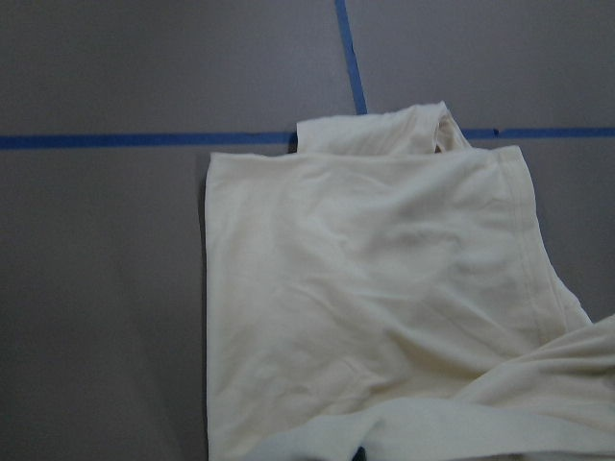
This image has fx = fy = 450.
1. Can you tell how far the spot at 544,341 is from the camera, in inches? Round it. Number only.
13
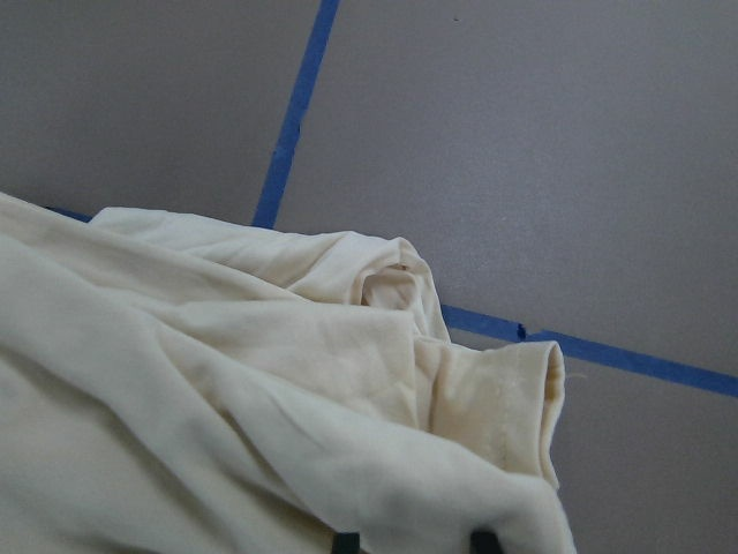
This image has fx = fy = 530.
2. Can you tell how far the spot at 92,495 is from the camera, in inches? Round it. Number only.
7
